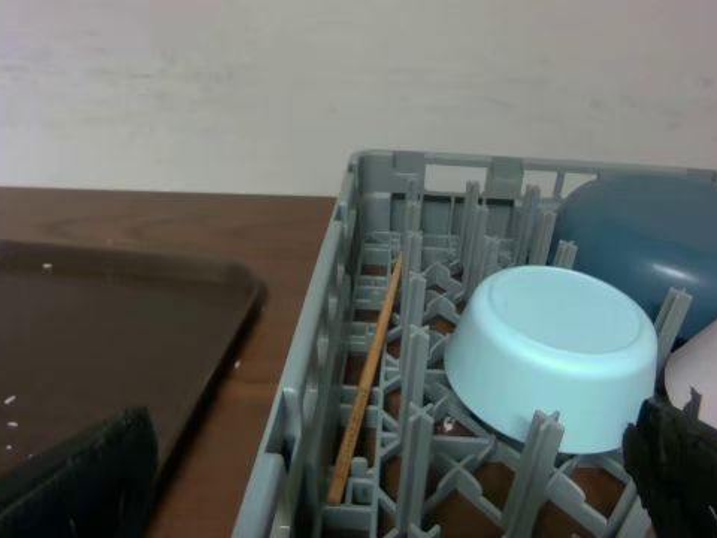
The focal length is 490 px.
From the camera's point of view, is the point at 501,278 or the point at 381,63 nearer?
the point at 501,278

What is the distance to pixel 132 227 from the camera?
0.532 meters

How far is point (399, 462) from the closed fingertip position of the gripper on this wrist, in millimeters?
194

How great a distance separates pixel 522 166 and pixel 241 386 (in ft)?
1.056

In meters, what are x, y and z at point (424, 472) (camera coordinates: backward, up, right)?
(-0.206, -0.087, 0.029)

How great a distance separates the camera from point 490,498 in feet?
0.838

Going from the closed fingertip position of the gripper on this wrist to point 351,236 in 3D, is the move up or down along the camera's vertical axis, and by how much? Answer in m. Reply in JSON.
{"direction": "up", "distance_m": 0.060}

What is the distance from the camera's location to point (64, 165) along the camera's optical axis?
60.8 centimetres

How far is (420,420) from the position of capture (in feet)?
0.639

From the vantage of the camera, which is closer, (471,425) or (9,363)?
(471,425)

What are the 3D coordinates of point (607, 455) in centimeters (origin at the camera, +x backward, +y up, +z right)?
(-26.6, -10.5, 14.1)

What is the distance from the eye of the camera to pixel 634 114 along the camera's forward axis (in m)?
0.554

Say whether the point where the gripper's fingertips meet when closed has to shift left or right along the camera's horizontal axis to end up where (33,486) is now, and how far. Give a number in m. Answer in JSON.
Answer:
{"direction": "left", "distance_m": 0.050}

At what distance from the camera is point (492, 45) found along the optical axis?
1.720 feet

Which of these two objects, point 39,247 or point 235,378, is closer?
point 235,378

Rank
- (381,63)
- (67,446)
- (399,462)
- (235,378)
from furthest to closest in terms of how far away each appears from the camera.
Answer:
(381,63) > (235,378) > (399,462) > (67,446)

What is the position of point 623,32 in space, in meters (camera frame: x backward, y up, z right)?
(-0.513, 0.261, 0.292)

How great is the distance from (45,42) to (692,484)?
671 mm

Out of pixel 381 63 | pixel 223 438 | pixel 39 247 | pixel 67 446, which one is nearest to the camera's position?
pixel 67 446

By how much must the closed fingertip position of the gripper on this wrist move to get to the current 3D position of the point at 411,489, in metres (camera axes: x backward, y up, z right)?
(-0.117, -0.062, 0.019)

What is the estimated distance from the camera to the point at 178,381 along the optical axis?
33.5 centimetres

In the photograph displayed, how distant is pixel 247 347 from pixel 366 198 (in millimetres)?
192

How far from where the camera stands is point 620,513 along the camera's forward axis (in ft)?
0.749

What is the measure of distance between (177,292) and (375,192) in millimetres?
206

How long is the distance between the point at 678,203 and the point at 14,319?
0.526 metres

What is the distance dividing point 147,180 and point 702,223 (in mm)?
588

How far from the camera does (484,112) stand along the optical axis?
56.0cm
